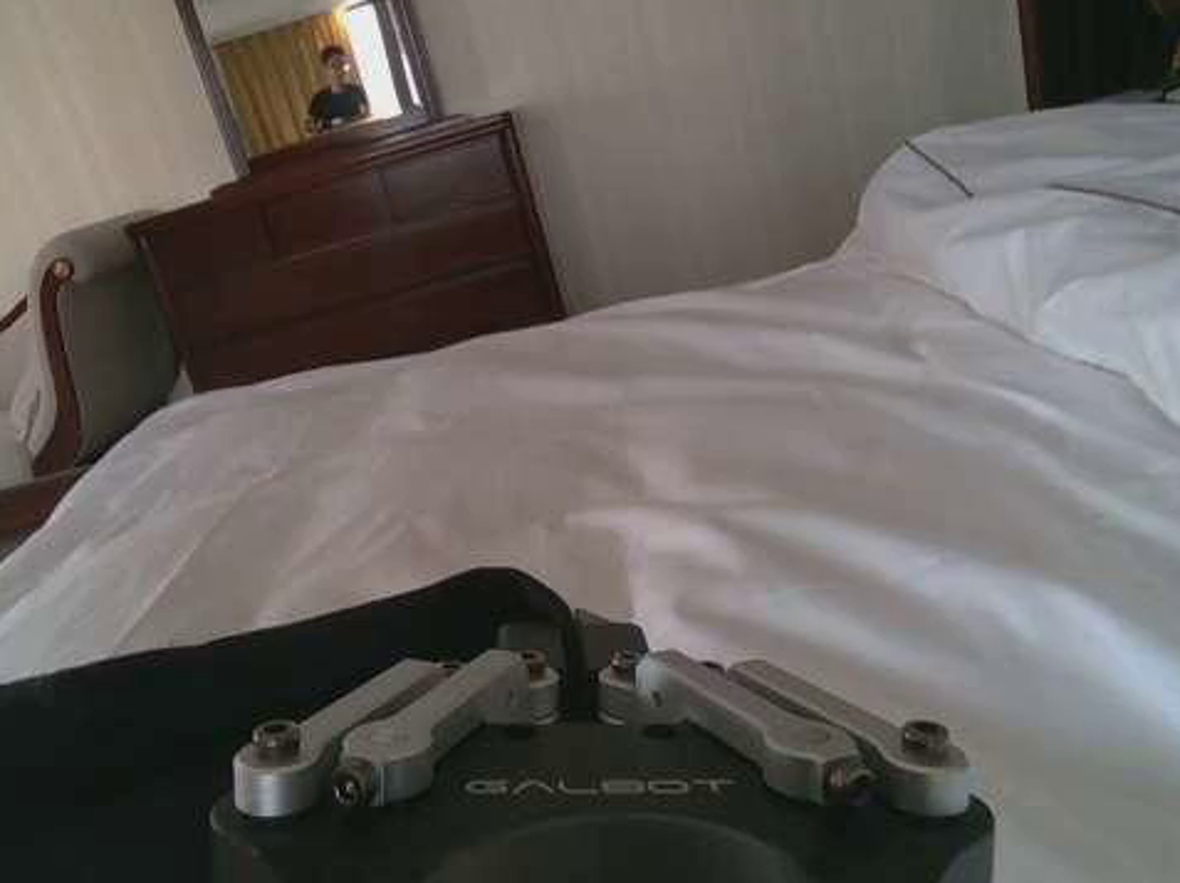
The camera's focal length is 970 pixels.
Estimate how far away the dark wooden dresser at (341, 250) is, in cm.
286.7
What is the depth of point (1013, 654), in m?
0.450
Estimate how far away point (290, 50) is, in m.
3.030
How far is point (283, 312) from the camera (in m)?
2.860
